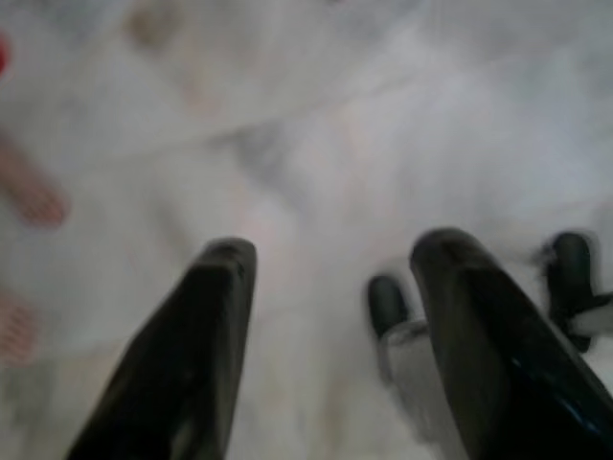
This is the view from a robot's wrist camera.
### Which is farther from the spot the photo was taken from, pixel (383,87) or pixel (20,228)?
pixel (20,228)

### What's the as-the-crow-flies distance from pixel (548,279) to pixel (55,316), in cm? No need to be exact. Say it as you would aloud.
ninety-three centimetres

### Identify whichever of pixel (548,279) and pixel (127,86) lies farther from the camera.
pixel (127,86)

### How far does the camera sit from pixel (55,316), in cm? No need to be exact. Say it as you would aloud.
eighty-three centimetres

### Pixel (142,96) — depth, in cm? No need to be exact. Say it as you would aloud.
eighty centimetres

